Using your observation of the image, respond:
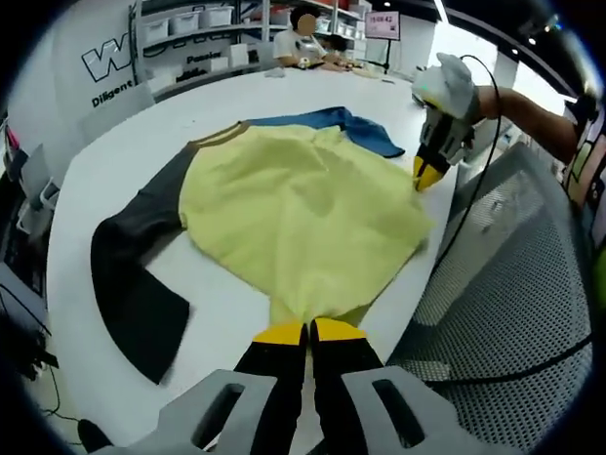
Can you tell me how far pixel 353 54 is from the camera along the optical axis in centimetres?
313.6

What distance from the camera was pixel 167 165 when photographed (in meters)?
0.299

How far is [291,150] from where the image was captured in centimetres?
27.6

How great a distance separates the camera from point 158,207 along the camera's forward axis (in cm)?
22.9

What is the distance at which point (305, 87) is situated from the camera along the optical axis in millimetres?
666

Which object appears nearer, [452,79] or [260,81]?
[452,79]

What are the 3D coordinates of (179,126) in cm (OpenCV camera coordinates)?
(-32.4, -26.4, 42.3)

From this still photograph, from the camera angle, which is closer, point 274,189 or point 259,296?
point 259,296

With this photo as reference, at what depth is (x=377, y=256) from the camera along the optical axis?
0.649 ft

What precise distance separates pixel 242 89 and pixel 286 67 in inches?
30.95

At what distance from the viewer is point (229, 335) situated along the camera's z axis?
147 mm

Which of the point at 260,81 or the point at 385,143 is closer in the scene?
the point at 385,143

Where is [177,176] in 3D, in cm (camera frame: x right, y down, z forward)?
(-19.8, -8.0, 27.5)

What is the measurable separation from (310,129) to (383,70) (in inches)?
83.24

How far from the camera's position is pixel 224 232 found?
0.210 metres

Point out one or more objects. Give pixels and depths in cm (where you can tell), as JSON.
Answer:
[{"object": "seated person", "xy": [302, 38]}, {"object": "round white table", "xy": [134, 160], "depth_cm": 32.5}]

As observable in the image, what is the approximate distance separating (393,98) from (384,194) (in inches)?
29.04

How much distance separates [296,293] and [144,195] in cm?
26.8
